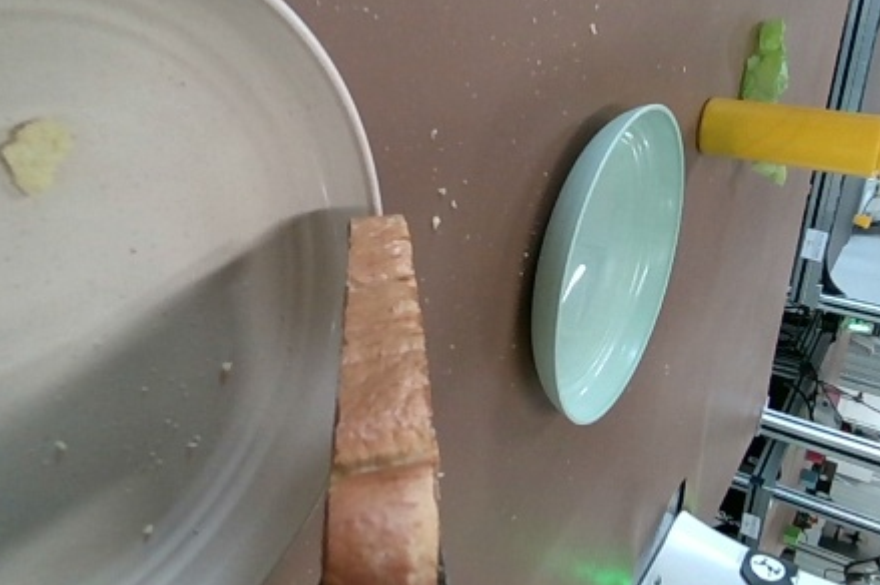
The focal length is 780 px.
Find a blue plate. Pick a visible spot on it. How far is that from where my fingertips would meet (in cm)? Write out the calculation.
Where the fingertips would meet: at (388, 566), depth ≈ 16.4 cm
Blue plate: at (612, 235), depth ≈ 49.9 cm
Ahead = object depth - fingertip depth = 49.9 - 16.4 = 33.5 cm
Right of the fingertips ≈ 12.3 cm
Down from the fingertips ≈ -8.7 cm
Distance = sqrt(ahead^2 + right^2 + down^2) = sqrt(33.5^2 + 12.3^2 + (-8.7)^2) = 36.7 cm
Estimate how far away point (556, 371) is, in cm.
42.7
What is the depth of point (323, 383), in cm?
27.0
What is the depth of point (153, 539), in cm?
22.2
